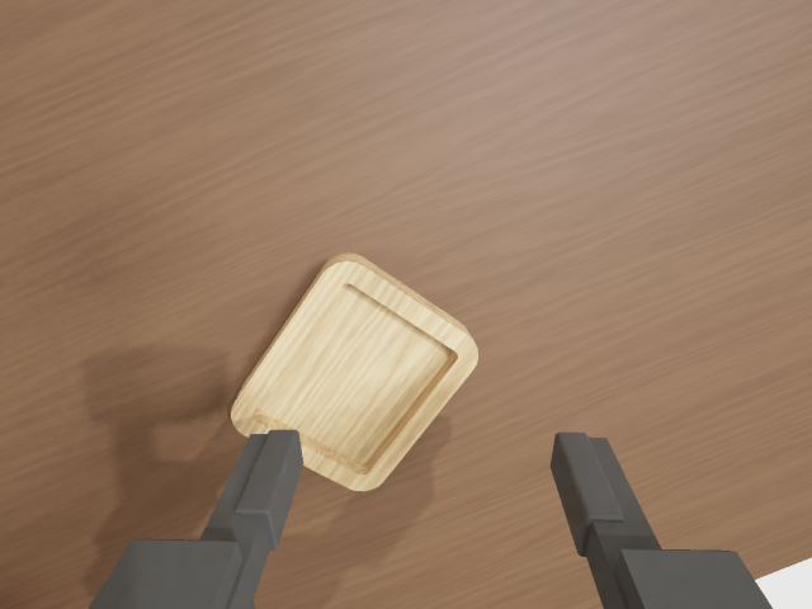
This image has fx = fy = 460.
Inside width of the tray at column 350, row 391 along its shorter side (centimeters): 6cm
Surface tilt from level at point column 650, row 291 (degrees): 0 degrees
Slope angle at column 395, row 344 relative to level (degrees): 0 degrees
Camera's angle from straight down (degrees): 19 degrees
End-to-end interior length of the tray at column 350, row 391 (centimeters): 7cm
